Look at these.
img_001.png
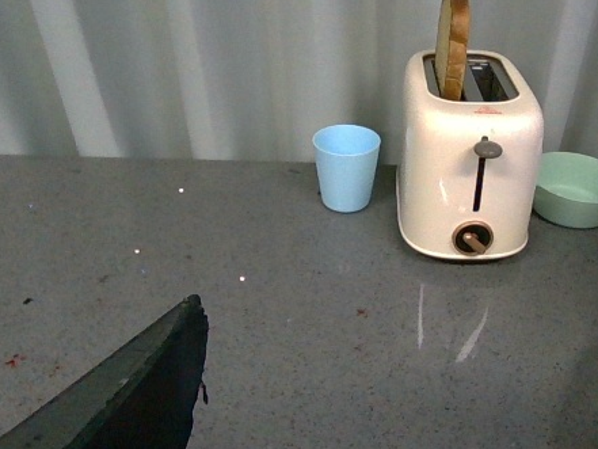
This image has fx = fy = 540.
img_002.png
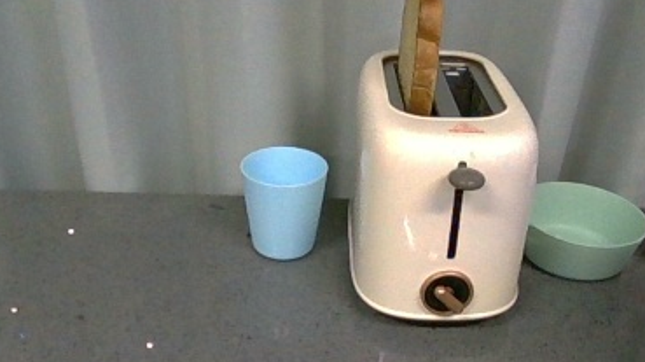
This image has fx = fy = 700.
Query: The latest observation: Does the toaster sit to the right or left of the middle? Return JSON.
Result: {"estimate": "right"}
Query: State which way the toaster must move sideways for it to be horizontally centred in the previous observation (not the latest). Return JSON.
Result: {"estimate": "left"}
